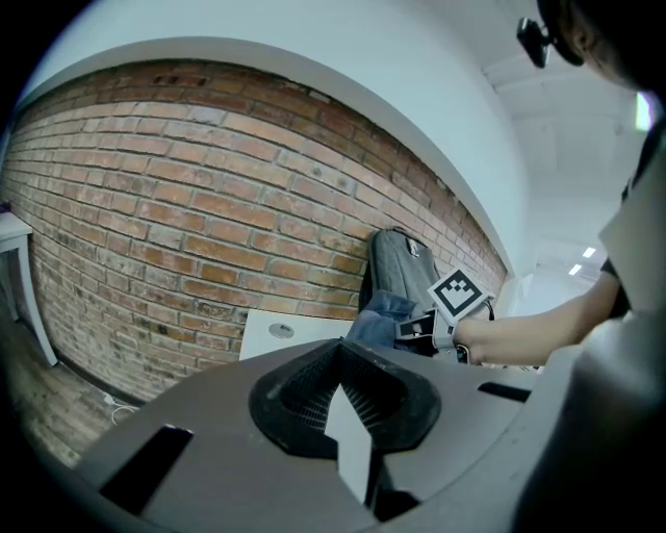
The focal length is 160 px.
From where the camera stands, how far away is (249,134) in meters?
0.313

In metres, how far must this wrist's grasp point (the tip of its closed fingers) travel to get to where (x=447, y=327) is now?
0.161

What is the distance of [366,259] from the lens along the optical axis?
53.2cm

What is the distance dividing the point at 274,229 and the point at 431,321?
16.04 inches

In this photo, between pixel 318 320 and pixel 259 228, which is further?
pixel 318 320

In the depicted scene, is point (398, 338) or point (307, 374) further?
point (398, 338)

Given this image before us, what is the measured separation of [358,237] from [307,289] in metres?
0.233

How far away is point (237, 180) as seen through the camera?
0.336 meters

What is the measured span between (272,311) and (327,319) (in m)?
0.189

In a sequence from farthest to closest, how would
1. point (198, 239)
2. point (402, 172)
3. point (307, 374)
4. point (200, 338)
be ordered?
point (402, 172) → point (200, 338) → point (198, 239) → point (307, 374)

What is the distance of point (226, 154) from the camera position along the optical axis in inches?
12.06

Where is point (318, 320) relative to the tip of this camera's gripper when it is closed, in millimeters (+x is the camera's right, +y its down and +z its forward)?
(-63, 132, 393)

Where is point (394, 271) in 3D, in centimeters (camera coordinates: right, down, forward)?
(14.6, 1.7, 37.1)

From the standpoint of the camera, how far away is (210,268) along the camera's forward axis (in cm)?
35.7

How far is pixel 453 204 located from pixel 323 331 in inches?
33.08

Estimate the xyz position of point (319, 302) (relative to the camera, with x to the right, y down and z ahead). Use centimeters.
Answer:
(-5.0, 12.5, 50.2)

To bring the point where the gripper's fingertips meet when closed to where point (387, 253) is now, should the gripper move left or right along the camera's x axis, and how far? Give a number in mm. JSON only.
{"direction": "right", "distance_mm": 129}

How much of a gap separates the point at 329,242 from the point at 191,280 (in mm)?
412

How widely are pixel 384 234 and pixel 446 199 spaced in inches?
19.58

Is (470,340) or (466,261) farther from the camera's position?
(466,261)

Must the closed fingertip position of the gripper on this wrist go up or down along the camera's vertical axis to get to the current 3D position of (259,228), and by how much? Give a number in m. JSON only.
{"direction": "up", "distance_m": 0.149}

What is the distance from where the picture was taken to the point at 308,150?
0.381 m

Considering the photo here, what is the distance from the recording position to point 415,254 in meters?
0.479

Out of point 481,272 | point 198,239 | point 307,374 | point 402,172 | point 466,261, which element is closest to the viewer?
point 307,374

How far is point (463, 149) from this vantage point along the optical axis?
42.7 centimetres

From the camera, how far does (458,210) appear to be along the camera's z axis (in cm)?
68.7

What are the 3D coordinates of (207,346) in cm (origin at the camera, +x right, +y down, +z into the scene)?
(-41.3, 26.5, 38.9)
